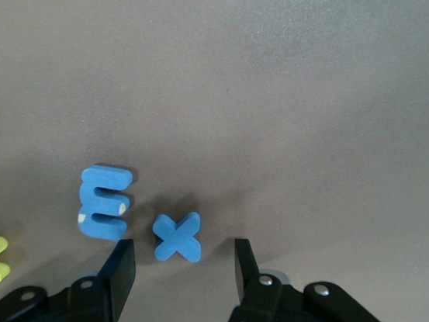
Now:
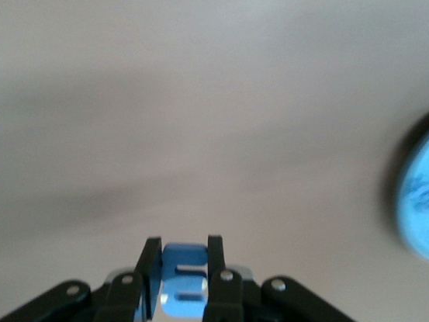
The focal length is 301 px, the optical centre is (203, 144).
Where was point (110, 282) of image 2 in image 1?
on the gripper
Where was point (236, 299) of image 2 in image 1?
on the gripper
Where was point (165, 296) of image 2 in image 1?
moved
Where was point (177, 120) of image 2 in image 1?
out of view
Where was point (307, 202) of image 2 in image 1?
out of view
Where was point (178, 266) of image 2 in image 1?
moved
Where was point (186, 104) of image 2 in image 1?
out of view
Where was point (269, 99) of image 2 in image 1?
out of view
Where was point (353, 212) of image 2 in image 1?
out of view
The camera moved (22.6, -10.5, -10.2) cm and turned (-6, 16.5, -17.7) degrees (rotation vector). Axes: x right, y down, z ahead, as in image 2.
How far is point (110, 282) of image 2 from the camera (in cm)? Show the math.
In image 1: it moves with the camera, so can't triangulate
Estimated depth ≈ 12.1 cm
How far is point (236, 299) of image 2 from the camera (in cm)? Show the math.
In image 1: it moves with the camera, so can't triangulate
Estimated depth ≈ 9.9 cm
